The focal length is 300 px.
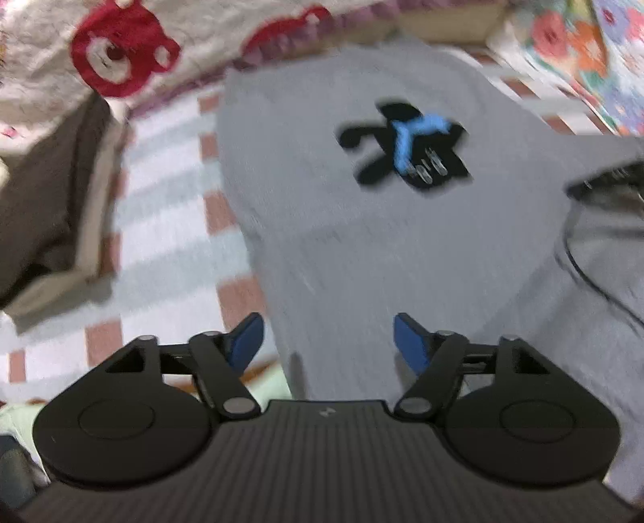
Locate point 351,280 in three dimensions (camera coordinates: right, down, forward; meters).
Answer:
(0.025, 0.027, 0.290)

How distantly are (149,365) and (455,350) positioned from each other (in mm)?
94

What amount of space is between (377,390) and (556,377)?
0.20 metres

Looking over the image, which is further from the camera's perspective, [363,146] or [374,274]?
[363,146]

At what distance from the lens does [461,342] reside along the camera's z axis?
3.60 inches

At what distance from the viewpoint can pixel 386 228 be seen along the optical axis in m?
0.31

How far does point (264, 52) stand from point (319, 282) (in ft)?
1.61

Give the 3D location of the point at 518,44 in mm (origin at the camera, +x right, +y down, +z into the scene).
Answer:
(519, -557, 534)

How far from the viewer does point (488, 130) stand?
0.38m

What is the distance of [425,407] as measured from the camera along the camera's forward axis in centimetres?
6.0

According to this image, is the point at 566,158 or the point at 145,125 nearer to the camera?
the point at 566,158

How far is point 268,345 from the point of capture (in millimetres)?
268

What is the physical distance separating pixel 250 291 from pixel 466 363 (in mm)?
244

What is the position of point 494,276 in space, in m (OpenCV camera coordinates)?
(0.176, 0.025, 0.278)

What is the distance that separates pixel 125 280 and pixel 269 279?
0.19 meters

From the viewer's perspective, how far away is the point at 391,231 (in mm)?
312

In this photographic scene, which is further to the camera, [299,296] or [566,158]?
[566,158]

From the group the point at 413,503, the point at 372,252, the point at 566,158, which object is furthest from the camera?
the point at 566,158

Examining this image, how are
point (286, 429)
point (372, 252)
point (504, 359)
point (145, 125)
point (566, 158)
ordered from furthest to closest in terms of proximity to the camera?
point (145, 125), point (566, 158), point (372, 252), point (504, 359), point (286, 429)

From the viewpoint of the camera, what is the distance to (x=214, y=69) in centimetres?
49.8

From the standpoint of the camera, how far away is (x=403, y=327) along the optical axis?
0.399ft

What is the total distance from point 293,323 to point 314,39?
1.803 feet

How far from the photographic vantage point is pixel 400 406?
61mm
